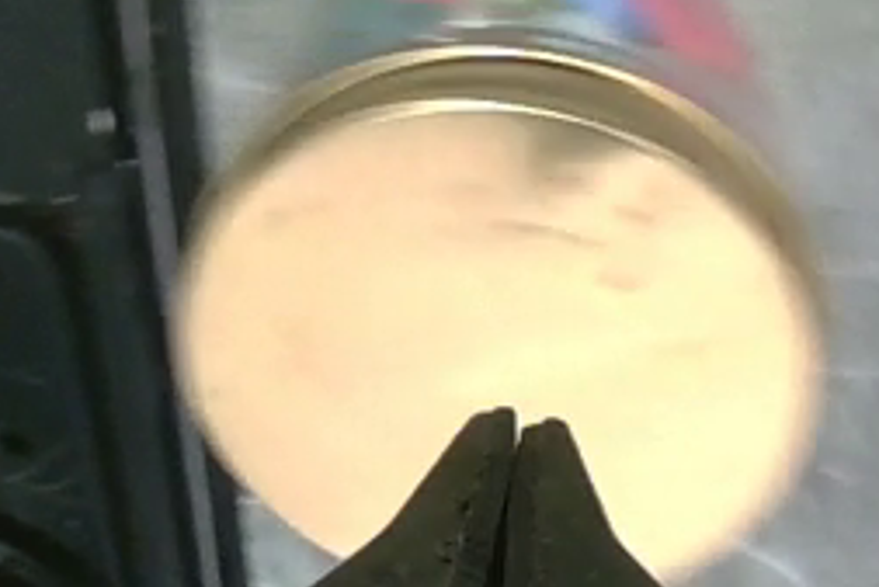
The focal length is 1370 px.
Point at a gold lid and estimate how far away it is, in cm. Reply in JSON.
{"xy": [456, 234], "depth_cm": 16.4}
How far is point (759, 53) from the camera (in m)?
0.222
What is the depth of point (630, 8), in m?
0.204
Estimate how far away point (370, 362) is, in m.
0.175
